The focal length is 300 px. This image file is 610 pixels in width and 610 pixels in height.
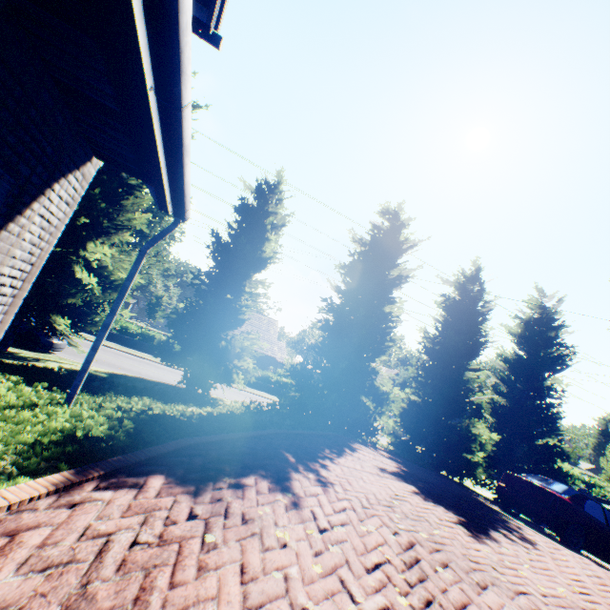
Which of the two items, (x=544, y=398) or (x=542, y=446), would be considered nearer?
(x=542, y=446)

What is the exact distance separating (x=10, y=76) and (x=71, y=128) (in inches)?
43.0

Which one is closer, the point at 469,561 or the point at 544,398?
the point at 469,561

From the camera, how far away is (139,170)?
4.30 meters

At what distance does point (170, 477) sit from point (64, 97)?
13.9 feet

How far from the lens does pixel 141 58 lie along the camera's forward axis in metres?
2.06

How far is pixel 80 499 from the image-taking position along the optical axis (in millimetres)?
2496

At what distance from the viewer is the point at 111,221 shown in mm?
10289

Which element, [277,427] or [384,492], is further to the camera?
[277,427]

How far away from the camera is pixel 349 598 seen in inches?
95.9

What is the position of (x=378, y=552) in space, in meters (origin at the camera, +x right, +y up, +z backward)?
(0.78, -2.62, -3.23)

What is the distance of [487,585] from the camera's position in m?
3.31

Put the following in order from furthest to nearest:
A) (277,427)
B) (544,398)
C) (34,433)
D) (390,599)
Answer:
(544,398), (277,427), (34,433), (390,599)

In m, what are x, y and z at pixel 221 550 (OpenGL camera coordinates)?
(-0.68, -1.99, -2.47)

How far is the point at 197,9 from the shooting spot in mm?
5359

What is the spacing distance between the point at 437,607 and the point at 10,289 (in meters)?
5.75

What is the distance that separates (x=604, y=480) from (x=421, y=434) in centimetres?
2074

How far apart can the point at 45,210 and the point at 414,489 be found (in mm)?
7827

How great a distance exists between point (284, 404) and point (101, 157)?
10.1m

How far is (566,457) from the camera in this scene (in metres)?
14.6

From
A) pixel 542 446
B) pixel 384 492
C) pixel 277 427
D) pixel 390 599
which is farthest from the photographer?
pixel 542 446

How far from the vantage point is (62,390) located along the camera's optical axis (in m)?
5.92

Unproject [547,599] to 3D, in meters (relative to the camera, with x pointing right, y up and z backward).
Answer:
(2.76, -3.35, -3.47)
